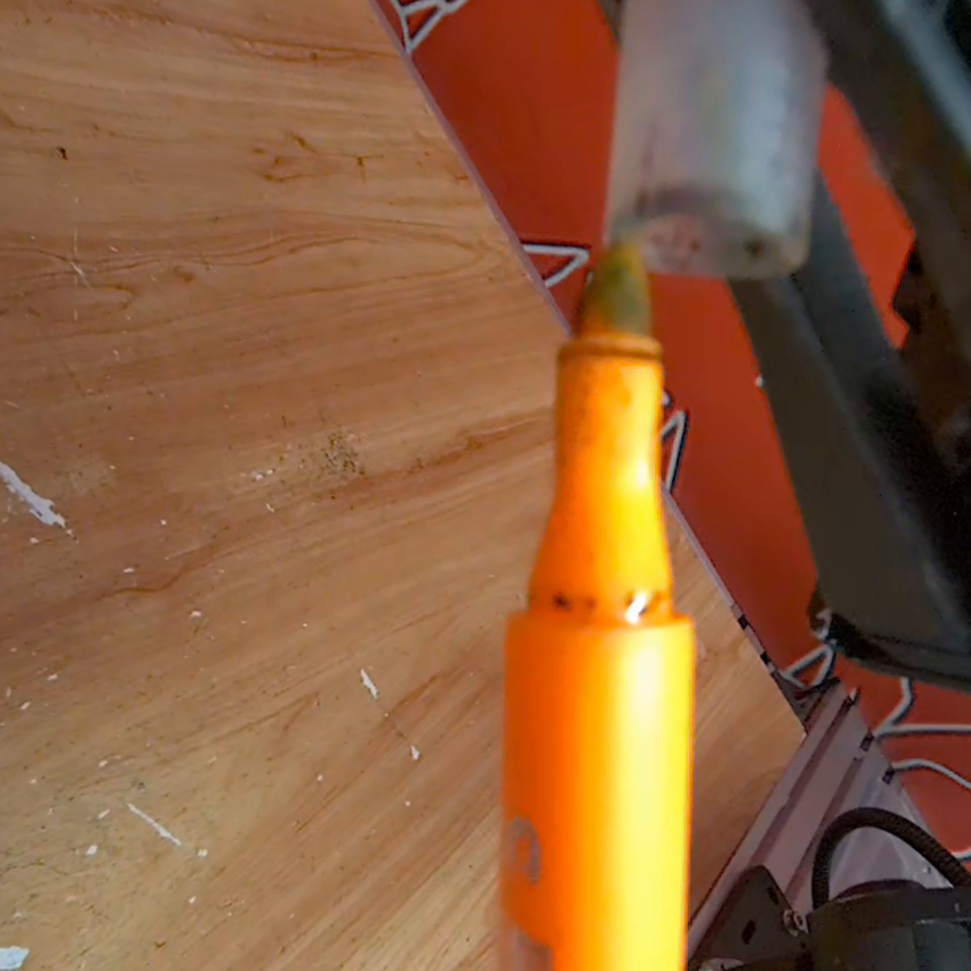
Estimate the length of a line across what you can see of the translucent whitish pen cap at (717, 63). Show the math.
Real span ≈ 1.5 cm
Edge pixels: (620, 57), (824, 71)
Span in the image = √((824 - 620)² + (71 - 57)²) = 204 px
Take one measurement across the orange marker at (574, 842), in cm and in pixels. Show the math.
Real span ≈ 1.4 cm
Edge pixels: (505, 841), (687, 846)
Span in the image = √((687 - 505)² + (846 - 841)²) = 182 px
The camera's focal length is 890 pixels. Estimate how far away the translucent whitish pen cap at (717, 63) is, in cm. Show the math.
Distance from the camera = focal length × real span / span in the image = 890 × 1.5 / 204 = 6.5 cm
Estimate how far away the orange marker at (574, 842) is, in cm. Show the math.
Distance from the camera = focal length × real span / span in the image = 890 × 1.4 / 182 = 6.8 cm
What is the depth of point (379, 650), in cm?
38.8
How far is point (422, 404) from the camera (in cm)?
47.3
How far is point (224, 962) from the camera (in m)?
0.292
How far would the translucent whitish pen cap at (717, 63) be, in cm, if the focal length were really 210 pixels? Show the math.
Distance from the camera = focal length × real span / span in the image = 210 × 1.5 / 204 = 1.5 cm
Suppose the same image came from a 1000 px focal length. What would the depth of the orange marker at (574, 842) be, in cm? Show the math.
Distance from the camera = focal length × real span / span in the image = 1000 × 1.4 / 182 = 7.7 cm
